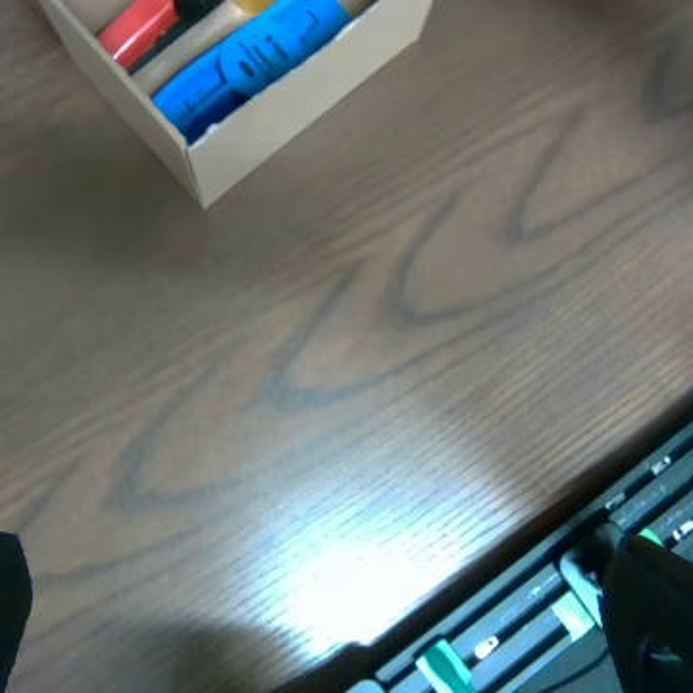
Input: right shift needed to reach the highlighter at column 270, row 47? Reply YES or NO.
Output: NO
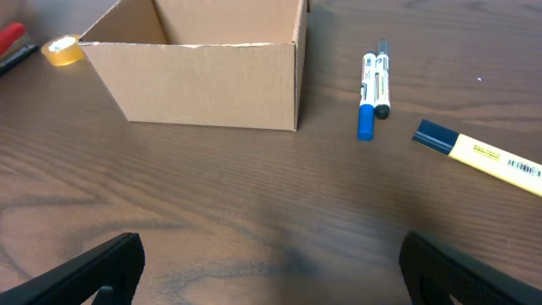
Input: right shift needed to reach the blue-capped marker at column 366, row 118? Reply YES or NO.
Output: YES
